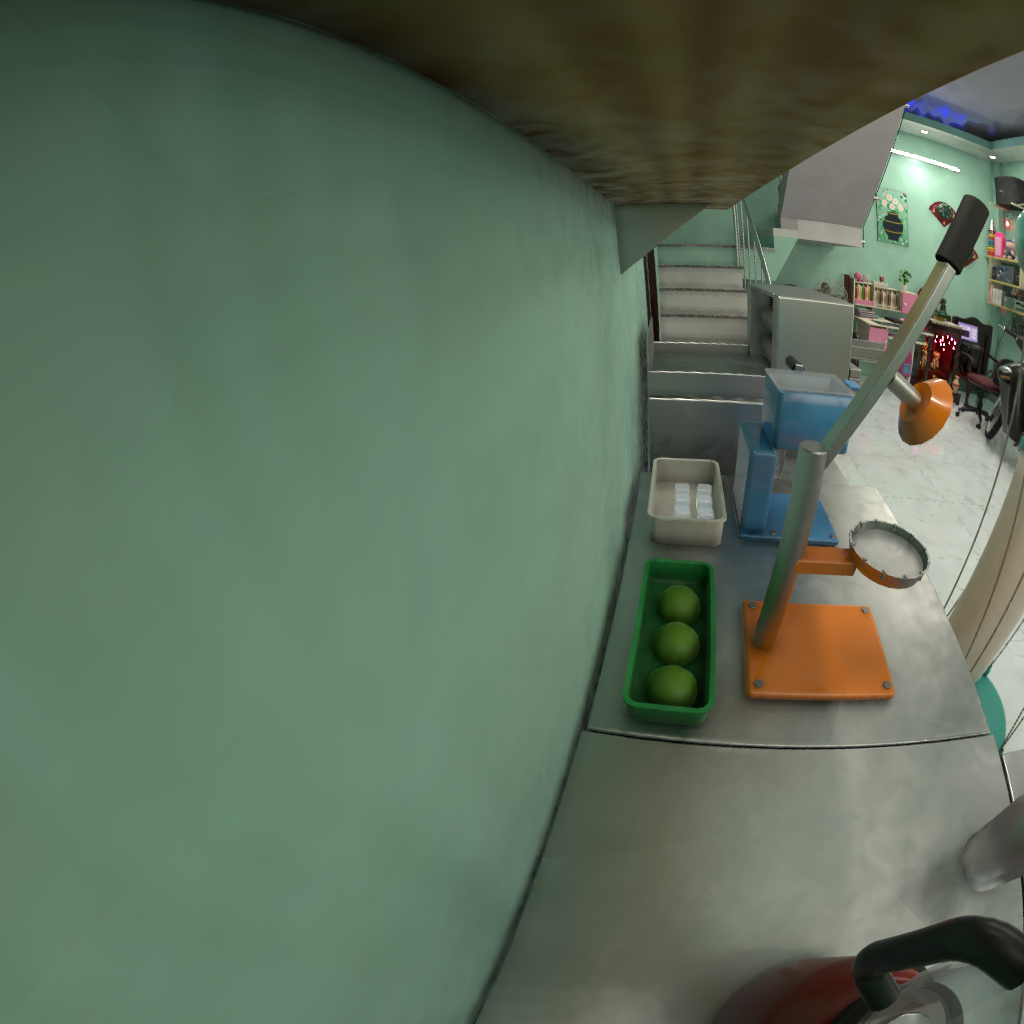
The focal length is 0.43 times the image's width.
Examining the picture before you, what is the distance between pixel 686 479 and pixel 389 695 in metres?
0.871

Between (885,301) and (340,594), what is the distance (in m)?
5.616

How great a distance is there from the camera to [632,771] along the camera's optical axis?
16.34 inches

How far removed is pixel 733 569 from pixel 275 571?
27.94 inches

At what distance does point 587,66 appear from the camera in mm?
106

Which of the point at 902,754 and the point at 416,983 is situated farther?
the point at 902,754

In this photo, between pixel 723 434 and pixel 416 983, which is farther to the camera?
pixel 723 434

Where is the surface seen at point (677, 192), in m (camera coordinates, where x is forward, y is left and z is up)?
(0.435, -0.212, 0.410)

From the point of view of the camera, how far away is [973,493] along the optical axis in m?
1.843

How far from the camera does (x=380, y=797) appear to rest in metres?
0.120

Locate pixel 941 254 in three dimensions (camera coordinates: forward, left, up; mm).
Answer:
(204, -375, 225)

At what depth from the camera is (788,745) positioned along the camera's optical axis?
0.390 meters

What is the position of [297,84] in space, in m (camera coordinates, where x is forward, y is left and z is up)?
(0.062, 0.052, 0.104)

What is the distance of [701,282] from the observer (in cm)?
335.5

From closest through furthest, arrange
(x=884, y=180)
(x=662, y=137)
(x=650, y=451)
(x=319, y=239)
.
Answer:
(x=319, y=239)
(x=662, y=137)
(x=650, y=451)
(x=884, y=180)

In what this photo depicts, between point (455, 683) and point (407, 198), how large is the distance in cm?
18.0

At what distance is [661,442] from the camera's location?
102.3 centimetres

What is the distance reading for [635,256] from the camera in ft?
2.007

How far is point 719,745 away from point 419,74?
599mm

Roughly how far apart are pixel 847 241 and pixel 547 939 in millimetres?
4950

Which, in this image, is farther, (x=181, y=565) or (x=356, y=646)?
(x=356, y=646)

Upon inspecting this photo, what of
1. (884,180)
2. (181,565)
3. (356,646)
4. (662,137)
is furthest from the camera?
(884,180)

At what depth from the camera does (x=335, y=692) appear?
0.339 ft
